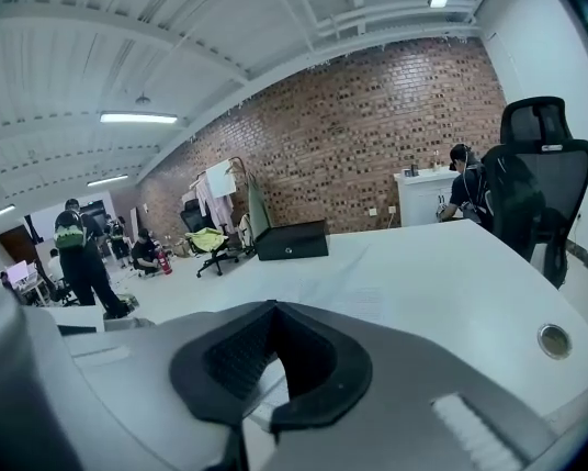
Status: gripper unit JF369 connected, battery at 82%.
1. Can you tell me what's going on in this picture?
A gripper is held over a white table in a large workshop-like office with a brick wall, where several people are standing or crouching in the background.
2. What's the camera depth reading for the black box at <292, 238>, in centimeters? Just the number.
51.8
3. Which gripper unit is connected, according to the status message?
JF369
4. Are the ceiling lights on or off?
They're on.
